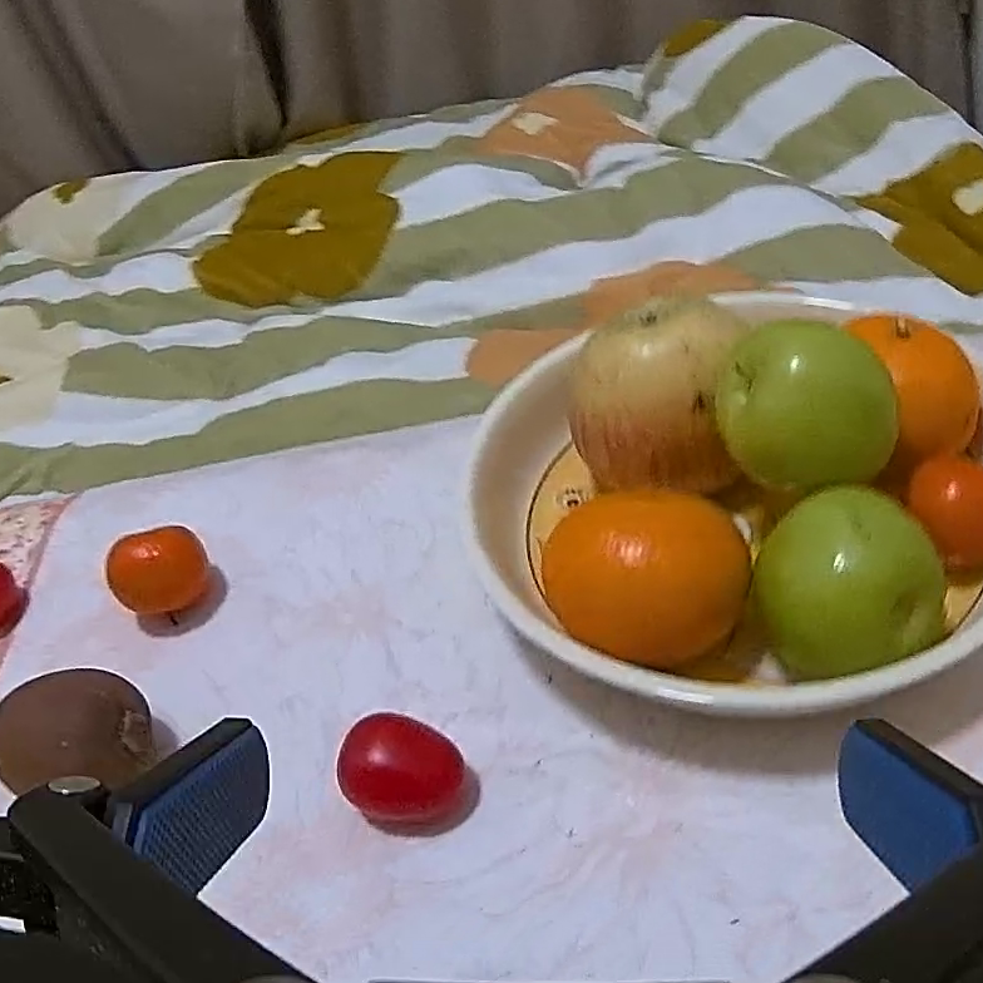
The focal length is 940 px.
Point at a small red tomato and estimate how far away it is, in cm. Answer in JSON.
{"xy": [396, 769], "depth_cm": 24.4}
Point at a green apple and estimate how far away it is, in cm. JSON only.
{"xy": [849, 577], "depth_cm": 23.2}
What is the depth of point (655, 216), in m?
0.818
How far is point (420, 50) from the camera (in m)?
1.229
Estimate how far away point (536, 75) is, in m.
1.283
